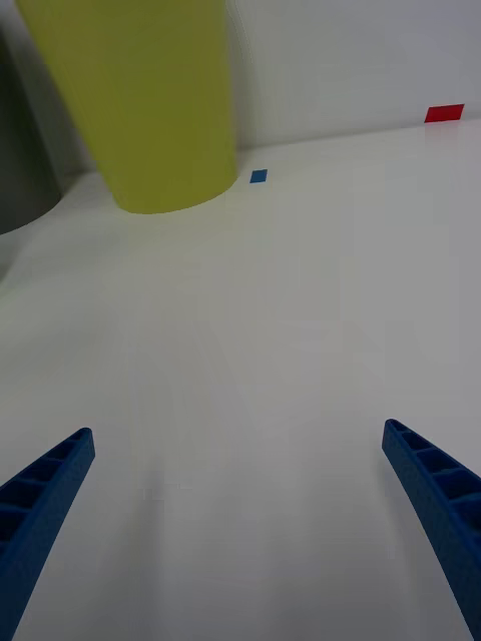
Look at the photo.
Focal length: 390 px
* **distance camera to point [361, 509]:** 17 cm
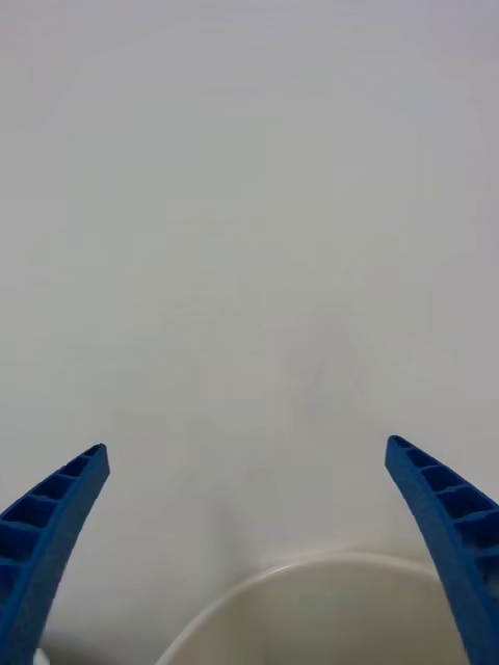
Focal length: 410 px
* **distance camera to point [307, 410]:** 23 cm
